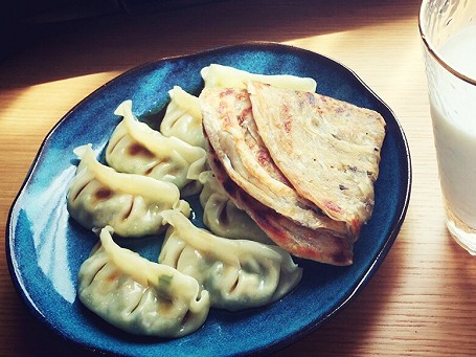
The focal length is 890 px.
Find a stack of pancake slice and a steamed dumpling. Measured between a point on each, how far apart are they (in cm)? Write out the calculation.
Stack of pancake slice: pixel (296, 164), depth ≈ 40.8 cm
Steamed dumpling: pixel (228, 265), depth ≈ 40.6 cm
Difference in the image plane ≈ 5.5 cm
Depth difference = 40.8 - 40.6 = 0.2 cm
Total distance = sqrt(difference in the image plane^2 + depth difference^2) = sqrt(5.5^2 + 0.2^2) = 5.5 cm
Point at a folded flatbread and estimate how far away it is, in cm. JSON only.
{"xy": [322, 148], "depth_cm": 42.4}
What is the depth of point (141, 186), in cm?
43.0
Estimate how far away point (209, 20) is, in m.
0.557
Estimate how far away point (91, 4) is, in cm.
51.3
